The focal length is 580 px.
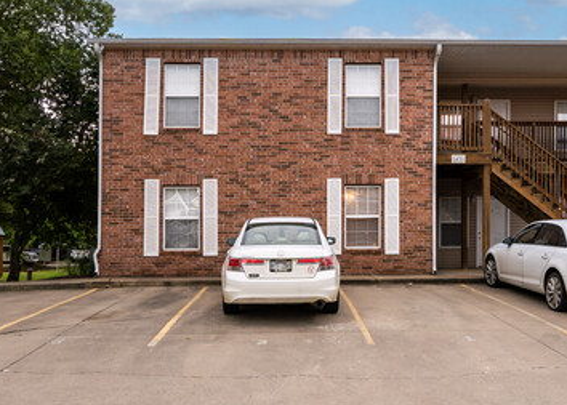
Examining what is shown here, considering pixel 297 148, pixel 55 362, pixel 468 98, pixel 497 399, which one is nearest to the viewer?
pixel 497 399

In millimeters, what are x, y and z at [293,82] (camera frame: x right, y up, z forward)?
(273, 2954, 14120)

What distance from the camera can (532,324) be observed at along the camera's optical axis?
825 centimetres

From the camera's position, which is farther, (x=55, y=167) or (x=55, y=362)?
(x=55, y=167)

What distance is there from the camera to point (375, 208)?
14139mm

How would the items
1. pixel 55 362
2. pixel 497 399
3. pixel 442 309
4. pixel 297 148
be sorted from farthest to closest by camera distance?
pixel 297 148 → pixel 442 309 → pixel 55 362 → pixel 497 399

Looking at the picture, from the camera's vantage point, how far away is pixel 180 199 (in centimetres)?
1437

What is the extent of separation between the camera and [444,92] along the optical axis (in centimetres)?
1747

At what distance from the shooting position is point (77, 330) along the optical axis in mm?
8480

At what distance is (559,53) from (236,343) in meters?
11.3

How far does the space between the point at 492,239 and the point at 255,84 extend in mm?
8391

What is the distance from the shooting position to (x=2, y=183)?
16.8m

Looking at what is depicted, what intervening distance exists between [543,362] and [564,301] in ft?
10.1

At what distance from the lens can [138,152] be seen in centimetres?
1435

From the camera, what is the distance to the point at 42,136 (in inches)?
655

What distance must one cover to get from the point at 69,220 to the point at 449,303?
1328 centimetres

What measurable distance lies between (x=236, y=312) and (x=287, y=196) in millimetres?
5135

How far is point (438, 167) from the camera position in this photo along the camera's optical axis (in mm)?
15263

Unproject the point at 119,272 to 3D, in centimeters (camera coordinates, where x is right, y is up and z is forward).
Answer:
(-389, -167, 1433)

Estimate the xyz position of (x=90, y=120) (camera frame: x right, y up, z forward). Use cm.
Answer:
(-572, 246, 1776)

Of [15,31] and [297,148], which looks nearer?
[297,148]

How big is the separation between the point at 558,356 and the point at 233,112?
382 inches
